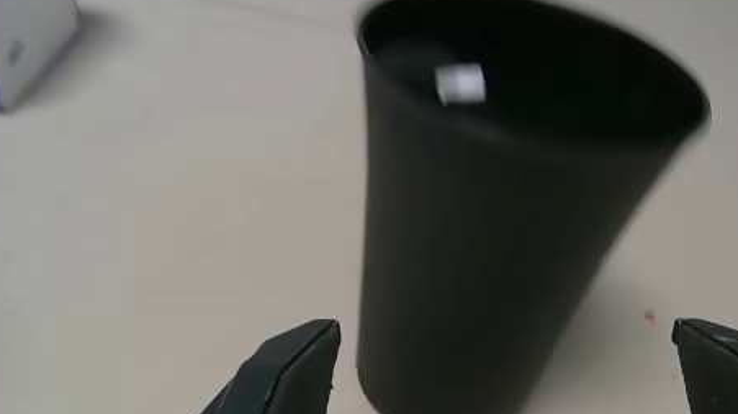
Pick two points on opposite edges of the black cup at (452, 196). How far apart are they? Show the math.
Real span ≈ 11.3 cm
Edges: (359, 341), (572, 11)
Span in the image = √((572 - 359)² + (341 - 11)²) = 393 px
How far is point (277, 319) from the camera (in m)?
0.226
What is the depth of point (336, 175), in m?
0.295
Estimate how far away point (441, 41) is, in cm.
17.0
